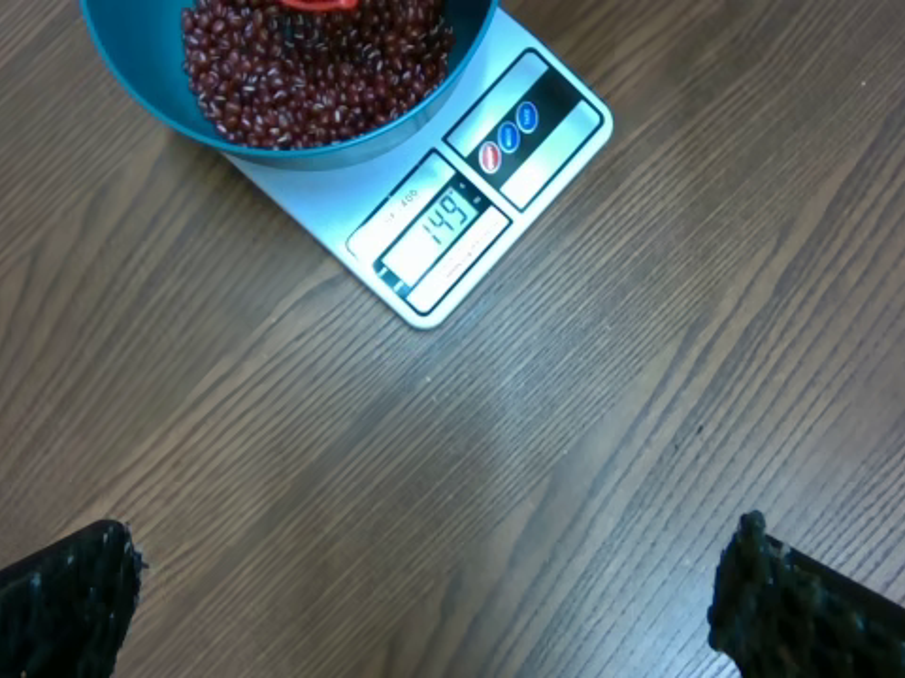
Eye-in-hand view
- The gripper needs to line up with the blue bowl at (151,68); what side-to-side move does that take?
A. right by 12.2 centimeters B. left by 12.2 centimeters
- B
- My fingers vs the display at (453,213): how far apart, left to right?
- Right by 0.8 centimeters
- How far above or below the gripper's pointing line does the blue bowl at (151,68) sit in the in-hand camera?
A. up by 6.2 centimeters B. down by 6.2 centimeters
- A
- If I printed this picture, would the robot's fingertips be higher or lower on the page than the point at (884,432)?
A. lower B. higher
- A
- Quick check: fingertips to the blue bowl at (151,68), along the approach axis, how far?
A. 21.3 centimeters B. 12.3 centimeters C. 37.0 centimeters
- A
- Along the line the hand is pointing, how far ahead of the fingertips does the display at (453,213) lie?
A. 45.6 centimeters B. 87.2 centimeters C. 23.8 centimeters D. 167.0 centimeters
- C
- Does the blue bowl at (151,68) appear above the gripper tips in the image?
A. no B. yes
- B
